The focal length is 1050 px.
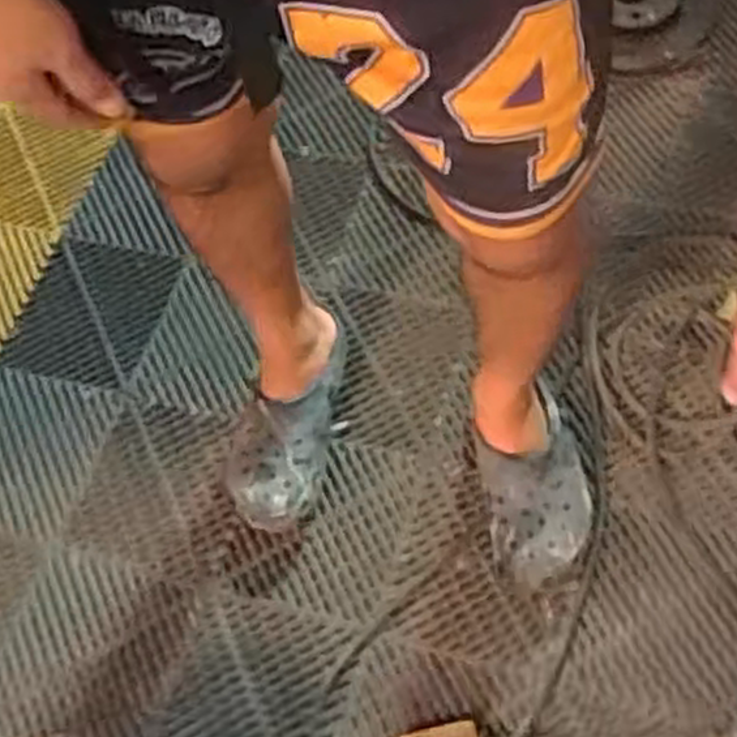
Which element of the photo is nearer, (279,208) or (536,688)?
(279,208)

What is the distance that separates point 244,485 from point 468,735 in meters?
0.360

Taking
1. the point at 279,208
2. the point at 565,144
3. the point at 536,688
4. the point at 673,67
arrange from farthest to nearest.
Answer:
the point at 673,67
the point at 536,688
the point at 279,208
the point at 565,144

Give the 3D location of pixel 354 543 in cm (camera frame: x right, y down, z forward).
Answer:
(-1.2, 19.0, 117.6)

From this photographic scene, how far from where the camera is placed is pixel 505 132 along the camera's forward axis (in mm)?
641

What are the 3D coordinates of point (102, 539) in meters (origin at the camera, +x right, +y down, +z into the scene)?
(-0.293, 0.189, 1.248)

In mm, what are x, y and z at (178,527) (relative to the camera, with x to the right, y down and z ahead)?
(-210, 177, 1238)

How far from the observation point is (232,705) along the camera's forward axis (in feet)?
3.720

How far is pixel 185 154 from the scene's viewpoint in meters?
0.843

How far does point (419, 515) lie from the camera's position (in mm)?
1165

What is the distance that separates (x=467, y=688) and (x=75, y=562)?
466mm

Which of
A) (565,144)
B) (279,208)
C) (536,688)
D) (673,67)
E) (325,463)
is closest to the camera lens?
(565,144)

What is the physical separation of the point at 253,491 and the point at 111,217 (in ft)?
1.524

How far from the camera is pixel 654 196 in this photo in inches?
50.93

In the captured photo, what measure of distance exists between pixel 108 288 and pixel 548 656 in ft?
2.373

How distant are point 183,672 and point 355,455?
287mm

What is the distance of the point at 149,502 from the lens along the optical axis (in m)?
1.255

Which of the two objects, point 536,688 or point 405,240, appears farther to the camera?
point 405,240

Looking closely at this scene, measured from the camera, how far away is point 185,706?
1144 mm

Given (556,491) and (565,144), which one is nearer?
(565,144)

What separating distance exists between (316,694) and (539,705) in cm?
22.9

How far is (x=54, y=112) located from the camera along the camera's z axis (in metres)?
0.655

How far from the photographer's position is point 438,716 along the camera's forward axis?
108.2 cm
